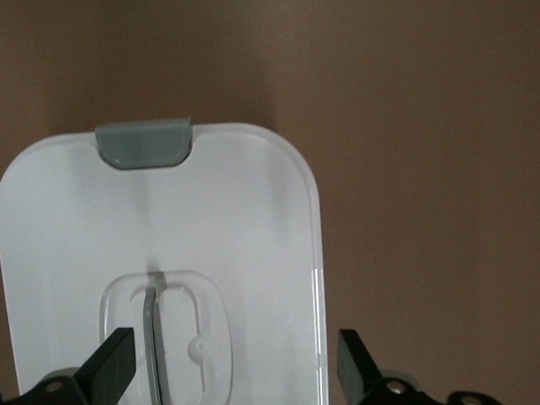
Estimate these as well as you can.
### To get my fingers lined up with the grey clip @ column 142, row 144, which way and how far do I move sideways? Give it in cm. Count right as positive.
-6.7

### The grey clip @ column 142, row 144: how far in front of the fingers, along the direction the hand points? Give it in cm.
7.6

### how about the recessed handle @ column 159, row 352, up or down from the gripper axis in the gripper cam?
down

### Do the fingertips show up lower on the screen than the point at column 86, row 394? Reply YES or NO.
NO

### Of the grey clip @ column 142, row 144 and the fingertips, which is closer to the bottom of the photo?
the fingertips

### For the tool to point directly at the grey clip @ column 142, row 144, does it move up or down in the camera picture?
up

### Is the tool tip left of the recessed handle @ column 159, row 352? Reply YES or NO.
NO

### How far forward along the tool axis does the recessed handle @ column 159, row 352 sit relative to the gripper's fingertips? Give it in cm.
8.5

